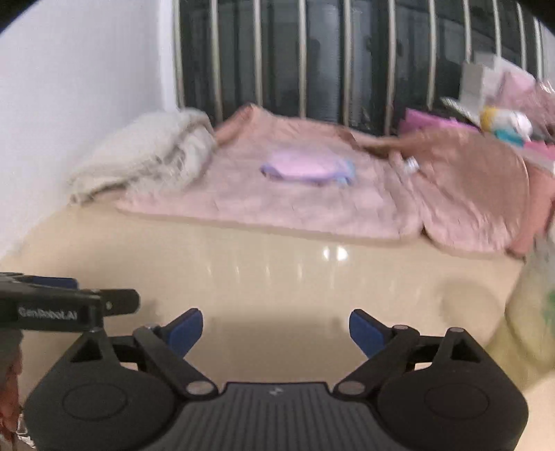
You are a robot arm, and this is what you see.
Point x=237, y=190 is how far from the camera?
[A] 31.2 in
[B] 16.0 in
[B] 16.0 in
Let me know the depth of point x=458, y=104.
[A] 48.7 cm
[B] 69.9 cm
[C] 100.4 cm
[A] 48.7 cm
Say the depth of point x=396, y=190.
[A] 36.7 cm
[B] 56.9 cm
[A] 36.7 cm
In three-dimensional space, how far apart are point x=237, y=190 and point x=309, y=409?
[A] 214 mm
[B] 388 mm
[B] 388 mm
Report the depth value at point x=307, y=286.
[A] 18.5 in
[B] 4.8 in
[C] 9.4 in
[C] 9.4 in
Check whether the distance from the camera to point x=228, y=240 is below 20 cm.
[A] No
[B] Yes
[A] No
